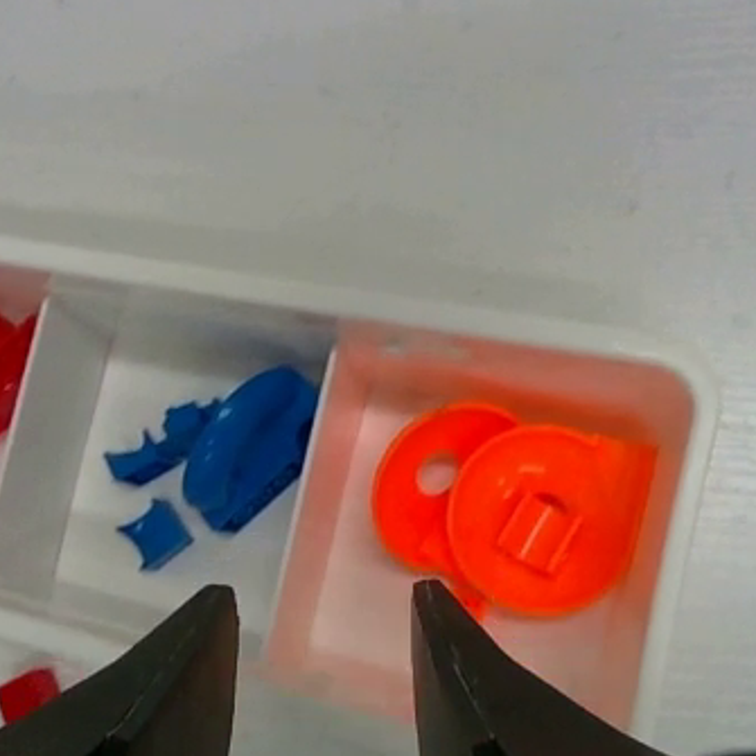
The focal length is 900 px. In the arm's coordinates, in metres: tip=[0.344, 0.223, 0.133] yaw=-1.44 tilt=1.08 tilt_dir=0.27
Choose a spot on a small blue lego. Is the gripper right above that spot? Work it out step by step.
Small blue lego: at (247, 456)
Going straight down, the gripper lands at: (436, 624)
Gap right in the image ≈ -0.045 m
Gap up in the image ≈ 0.044 m
Image right, in the arm's axes = (cos(yaw), sin(yaw)) = (cos(-1.44), sin(-1.44)) = (0.130, -0.991)
Image up, in the arm's axes = (-sin(yaw), cos(yaw)) = (0.991, 0.130)
Move = gap right × image right + gap up × image up = -0.045 × (0.130, -0.991) + 0.044 × (0.991, 0.130) = (0.038, 0.050) m
New position = tip + move = (0.344, 0.223) + (0.038, 0.050) = (0.382, 0.273) m
Length of the move = √(0.038² + 0.050²) = 0.063 m
Lined up (within 0.02 m)? 0.063 ≥ 0.02, so no
